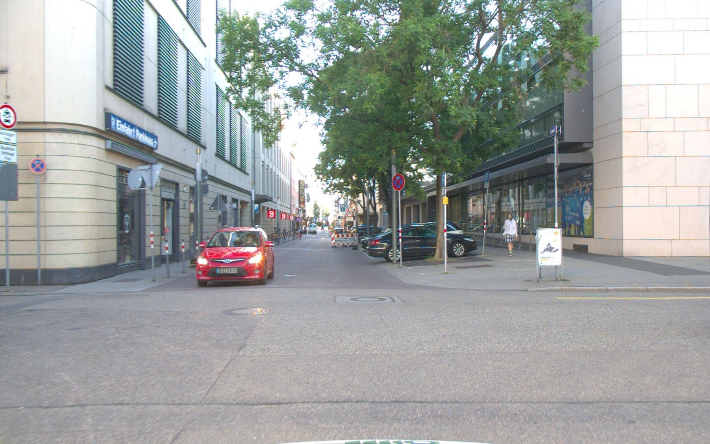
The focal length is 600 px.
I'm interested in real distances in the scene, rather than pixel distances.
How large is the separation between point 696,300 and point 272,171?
209 feet

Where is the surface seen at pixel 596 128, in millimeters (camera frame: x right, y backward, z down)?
(9185, -23256, -3345)

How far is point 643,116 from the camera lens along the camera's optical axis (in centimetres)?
2108

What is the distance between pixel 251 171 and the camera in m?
51.9

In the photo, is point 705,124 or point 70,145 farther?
point 705,124

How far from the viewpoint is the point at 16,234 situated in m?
16.5

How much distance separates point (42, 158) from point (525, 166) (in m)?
18.6

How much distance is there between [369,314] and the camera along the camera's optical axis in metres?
9.46

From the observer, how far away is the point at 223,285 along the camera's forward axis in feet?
52.2

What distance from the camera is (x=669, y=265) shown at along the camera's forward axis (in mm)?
17440

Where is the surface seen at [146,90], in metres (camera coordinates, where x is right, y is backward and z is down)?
(-8.14, -22.72, -4.66)

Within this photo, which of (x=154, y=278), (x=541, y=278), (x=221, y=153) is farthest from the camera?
(x=221, y=153)

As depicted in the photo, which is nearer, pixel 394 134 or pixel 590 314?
pixel 590 314

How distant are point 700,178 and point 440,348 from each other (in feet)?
58.9

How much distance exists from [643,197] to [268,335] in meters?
17.4

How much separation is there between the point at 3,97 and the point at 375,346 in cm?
1444

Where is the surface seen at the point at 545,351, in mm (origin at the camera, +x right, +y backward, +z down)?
(2158, -6974, 1482)

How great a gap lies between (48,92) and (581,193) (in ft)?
63.5

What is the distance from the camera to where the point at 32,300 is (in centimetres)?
1287

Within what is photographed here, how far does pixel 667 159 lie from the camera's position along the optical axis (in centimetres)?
2105

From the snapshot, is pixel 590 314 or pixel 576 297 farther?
pixel 576 297

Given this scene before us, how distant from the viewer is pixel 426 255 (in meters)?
27.1

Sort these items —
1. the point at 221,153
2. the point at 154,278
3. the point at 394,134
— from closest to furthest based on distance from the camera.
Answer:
the point at 154,278 < the point at 394,134 < the point at 221,153
